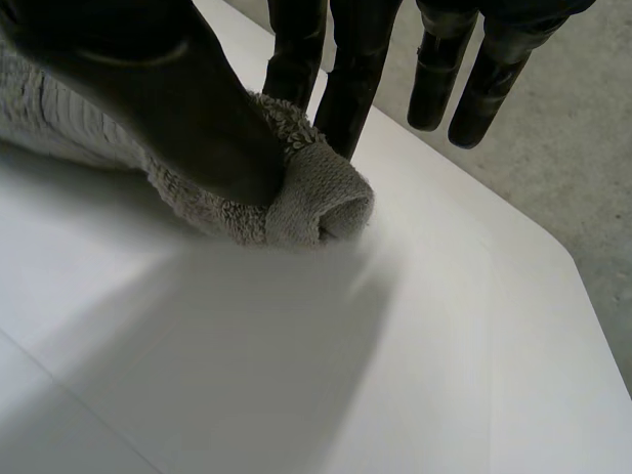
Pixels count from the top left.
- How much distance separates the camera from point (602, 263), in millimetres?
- 553 millimetres
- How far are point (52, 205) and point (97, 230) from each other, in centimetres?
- 2.0 centimetres
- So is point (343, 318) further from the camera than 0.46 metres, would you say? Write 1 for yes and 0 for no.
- 0
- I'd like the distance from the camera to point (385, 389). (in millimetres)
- 179 millimetres
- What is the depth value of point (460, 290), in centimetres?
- 27.0 centimetres
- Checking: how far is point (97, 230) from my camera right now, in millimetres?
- 158 millimetres
